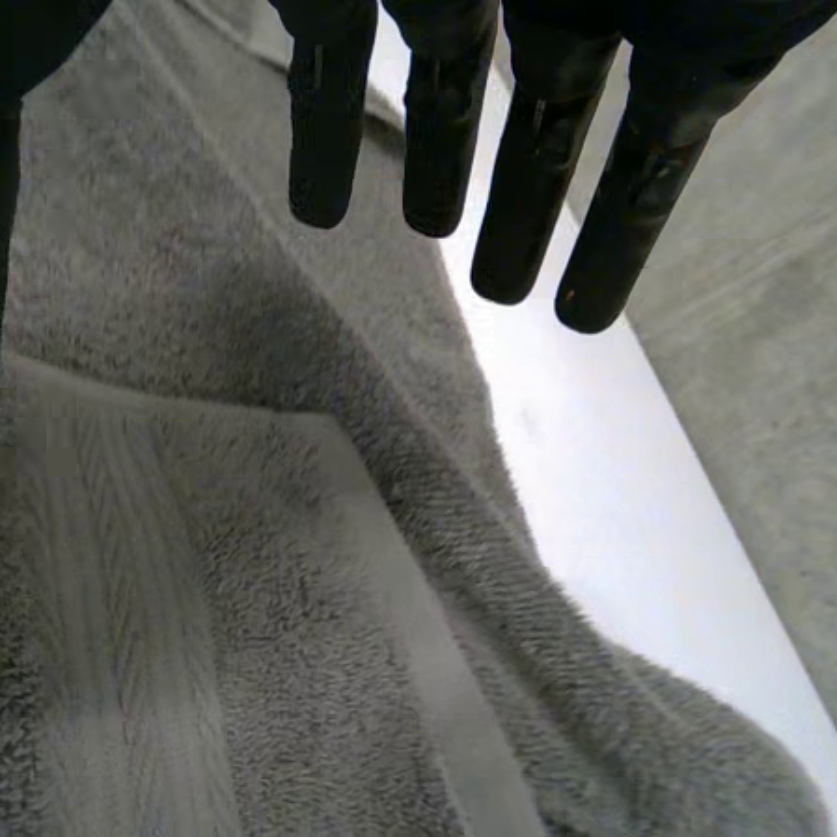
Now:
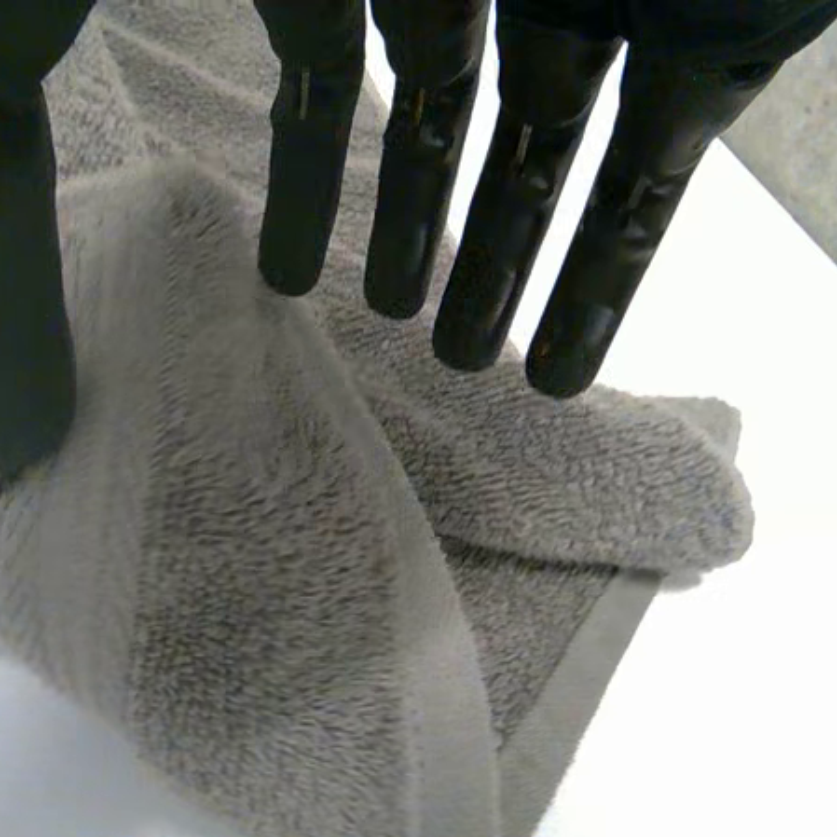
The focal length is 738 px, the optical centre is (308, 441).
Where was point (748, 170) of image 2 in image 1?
[701, 463]
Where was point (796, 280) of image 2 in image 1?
[728, 613]
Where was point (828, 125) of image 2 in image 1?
[793, 448]
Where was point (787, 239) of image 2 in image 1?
[726, 557]
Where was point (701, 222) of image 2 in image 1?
[642, 517]
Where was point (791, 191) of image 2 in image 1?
[740, 502]
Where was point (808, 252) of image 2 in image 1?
[744, 578]
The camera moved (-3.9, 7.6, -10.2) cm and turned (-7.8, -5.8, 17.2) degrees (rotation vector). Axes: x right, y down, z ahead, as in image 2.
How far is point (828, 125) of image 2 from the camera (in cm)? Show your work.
Same point in image 1: (793, 448)
Lens distortion: small
Corrected for the turn = (793, 448) rotated by (7.8, 5.8, -17.2) degrees = (882, 174)
Shift in x = 882 - 828 = 54 px
Pixels from centre = 882 - 308 = 574 px
Depth = (focal length × move right - pixels from centre × move ahead) / shift = (738 × (-3.9) - 574 × (-10.2)) / 54 = (-2878.2 - (-5854.8)) / 54 = 2976.6 / 54 = 55.1 cm
